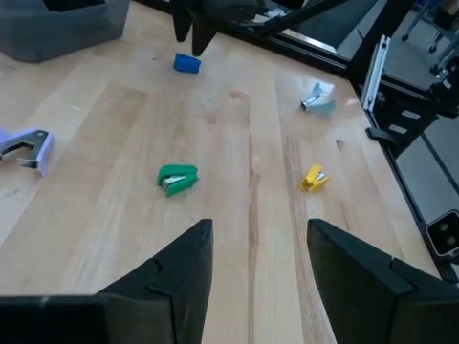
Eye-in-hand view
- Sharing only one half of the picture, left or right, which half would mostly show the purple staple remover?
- left
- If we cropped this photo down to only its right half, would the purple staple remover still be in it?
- no
